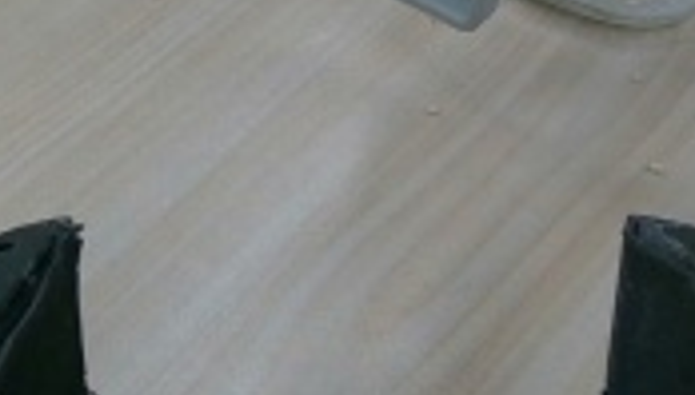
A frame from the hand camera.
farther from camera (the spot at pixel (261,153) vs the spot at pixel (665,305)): spot at pixel (261,153)
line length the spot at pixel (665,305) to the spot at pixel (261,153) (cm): 9.7
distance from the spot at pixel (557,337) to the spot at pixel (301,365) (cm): 4.4
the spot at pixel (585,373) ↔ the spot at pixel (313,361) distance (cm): 4.5
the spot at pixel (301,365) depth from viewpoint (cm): 14.6
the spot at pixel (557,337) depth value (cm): 15.1
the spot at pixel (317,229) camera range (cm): 16.2
